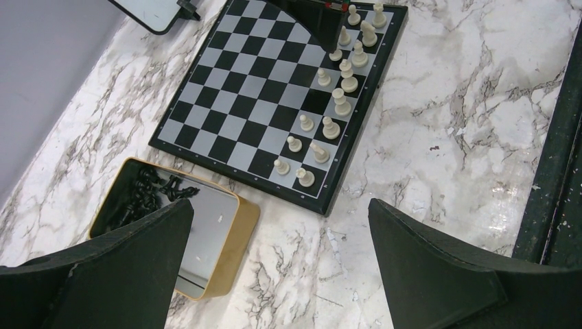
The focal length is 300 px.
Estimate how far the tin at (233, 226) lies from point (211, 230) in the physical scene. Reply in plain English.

The tin at (233, 226) lies at a distance from point (211, 230) of about 69 millimeters.

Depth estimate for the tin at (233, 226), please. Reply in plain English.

Along the camera's viewing axis, the tin at (233, 226) is 312 millimeters out.

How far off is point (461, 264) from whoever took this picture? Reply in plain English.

The distance from the camera to point (461, 264) is 70 millimeters.

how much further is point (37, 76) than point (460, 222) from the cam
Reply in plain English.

Measured from the camera, point (37, 76) sits behind point (460, 222) by 222 millimeters.

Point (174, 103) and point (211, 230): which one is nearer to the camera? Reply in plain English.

Of point (174, 103) and point (211, 230), nearest the camera position is point (211, 230).

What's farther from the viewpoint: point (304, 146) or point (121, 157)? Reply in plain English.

Between point (121, 157) and point (304, 146), the one that lies farther from the camera is point (121, 157).

